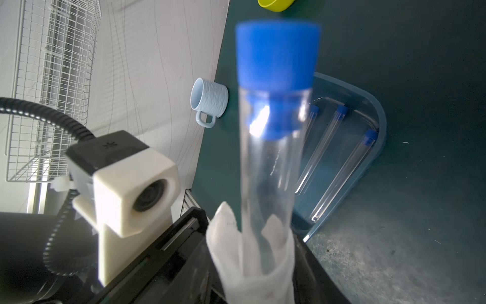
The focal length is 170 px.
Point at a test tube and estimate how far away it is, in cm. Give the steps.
Location: (362, 149)
Endpoints: (311, 219), (375, 130)
Span in the image = sqrt((375 - 311)^2 + (219 - 130)^2) = 110 px
Real span: about 15.9 cm
Depth = focal length * real span / span in the image = 170 * 15.9 / 110 = 24.6 cm
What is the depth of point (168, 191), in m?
0.094
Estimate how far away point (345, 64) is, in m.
0.280
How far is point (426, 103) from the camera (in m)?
0.203
